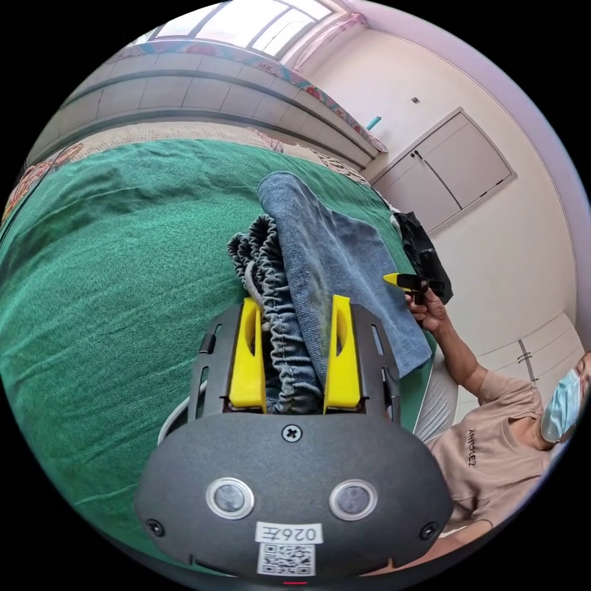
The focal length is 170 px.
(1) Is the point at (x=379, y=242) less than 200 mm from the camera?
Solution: No.
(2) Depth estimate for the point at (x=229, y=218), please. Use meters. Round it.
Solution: About 0.25 m.
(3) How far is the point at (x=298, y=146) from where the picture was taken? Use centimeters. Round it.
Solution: About 65 cm.
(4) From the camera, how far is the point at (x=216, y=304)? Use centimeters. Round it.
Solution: About 19 cm.
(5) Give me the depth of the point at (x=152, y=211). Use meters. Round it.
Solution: About 0.18 m.
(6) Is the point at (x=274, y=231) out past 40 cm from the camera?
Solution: No.
